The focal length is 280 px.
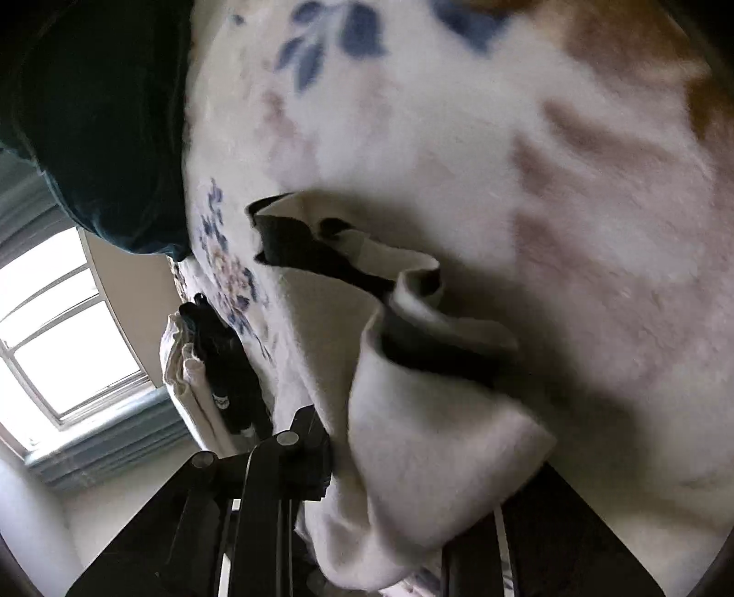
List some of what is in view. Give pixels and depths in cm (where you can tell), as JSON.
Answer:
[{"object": "cushion", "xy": [105, 129]}, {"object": "garment", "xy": [431, 441]}, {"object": "bright window", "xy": [59, 331]}, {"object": "blanket", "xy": [527, 138], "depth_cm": 5.0}]

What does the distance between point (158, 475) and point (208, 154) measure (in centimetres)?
269.2

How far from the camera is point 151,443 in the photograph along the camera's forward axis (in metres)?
1.67

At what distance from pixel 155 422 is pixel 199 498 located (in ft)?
8.17

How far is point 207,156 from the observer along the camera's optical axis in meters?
0.22

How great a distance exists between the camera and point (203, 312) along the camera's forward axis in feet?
1.43

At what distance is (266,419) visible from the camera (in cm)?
41.4

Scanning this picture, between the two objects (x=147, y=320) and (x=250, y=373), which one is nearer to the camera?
(x=250, y=373)

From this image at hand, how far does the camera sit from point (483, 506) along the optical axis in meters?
0.05

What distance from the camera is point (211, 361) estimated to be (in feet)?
1.24

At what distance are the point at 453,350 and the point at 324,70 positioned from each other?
117 millimetres

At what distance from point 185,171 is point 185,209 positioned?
0.222ft

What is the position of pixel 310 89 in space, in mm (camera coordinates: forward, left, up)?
(97, 25, 97)

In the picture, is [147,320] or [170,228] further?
[147,320]

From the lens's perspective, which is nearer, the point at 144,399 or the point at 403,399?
the point at 403,399

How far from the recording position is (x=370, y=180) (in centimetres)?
9.4

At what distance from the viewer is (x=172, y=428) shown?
1.83 meters

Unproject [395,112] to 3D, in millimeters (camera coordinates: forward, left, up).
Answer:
(75, -9, 62)
